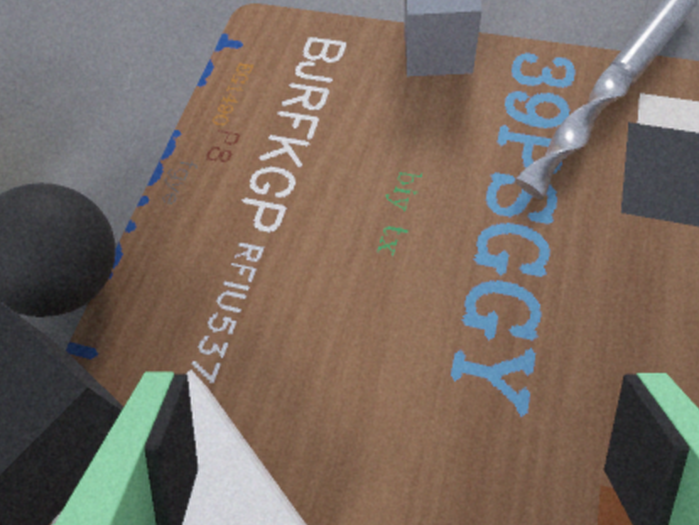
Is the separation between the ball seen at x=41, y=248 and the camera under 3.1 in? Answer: No.
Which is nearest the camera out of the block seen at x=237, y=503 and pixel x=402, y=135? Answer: The block seen at x=237, y=503.
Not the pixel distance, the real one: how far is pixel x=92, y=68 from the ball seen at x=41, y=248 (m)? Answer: 0.119 m.
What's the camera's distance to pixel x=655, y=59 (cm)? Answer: 25.0 cm.
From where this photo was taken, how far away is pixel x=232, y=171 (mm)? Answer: 239 mm.
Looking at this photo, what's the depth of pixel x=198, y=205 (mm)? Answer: 233 mm.
